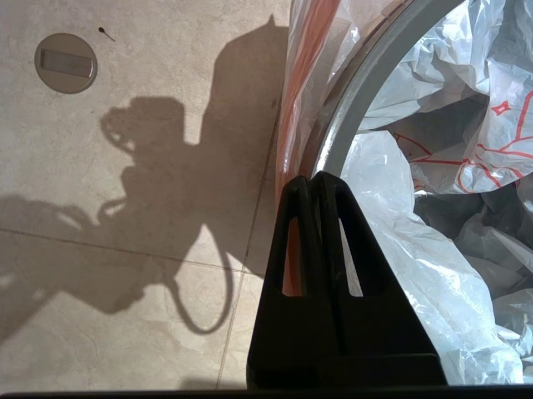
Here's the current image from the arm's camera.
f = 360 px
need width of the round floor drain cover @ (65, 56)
About 5.8 cm.
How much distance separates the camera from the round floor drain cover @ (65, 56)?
About 35.6 cm.
